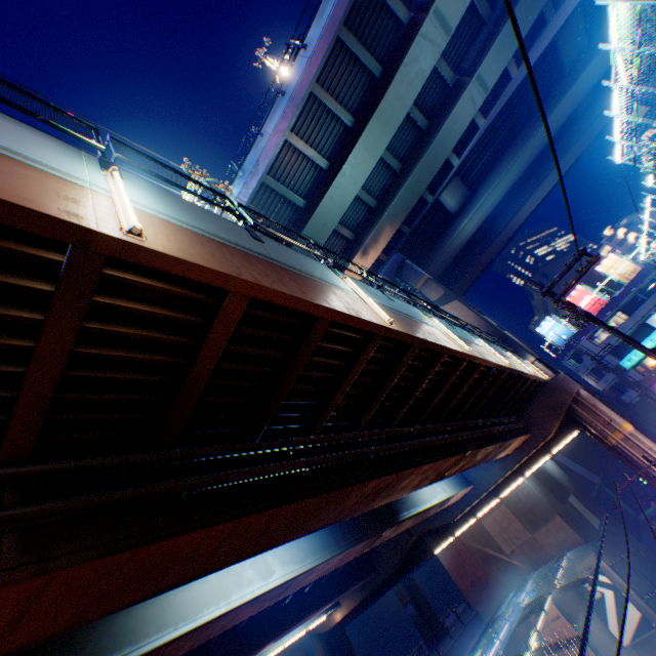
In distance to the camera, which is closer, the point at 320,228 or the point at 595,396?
the point at 320,228

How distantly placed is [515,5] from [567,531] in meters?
37.7

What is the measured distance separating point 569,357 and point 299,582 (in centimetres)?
5222

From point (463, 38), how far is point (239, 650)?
37.7 m

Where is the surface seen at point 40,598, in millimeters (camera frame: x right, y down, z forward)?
(-3397, 3191, 3875)

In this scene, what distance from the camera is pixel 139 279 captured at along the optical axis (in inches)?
155

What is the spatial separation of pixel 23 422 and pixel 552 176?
146 feet

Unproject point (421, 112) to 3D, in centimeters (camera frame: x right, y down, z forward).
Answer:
(628, -1445, 2197)

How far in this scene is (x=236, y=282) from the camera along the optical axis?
4.34 meters

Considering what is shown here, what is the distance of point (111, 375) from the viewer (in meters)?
4.39

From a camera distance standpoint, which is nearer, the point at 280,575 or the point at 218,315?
the point at 218,315

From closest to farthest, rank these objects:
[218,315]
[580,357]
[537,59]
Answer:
[218,315], [537,59], [580,357]

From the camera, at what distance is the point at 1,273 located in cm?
324

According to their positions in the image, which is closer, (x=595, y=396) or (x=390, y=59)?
(x=390, y=59)

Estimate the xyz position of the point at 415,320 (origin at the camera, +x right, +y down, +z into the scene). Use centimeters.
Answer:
(263, -23, 986)

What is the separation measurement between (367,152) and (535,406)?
19.6 m

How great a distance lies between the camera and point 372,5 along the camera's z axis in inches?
662

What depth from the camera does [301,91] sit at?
58.1ft

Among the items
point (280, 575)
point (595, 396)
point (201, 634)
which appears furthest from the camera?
point (595, 396)

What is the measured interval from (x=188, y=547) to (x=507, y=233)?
135 feet

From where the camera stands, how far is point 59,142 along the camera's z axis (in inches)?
173

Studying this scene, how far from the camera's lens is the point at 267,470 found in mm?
6086

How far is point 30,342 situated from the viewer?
3.66 metres
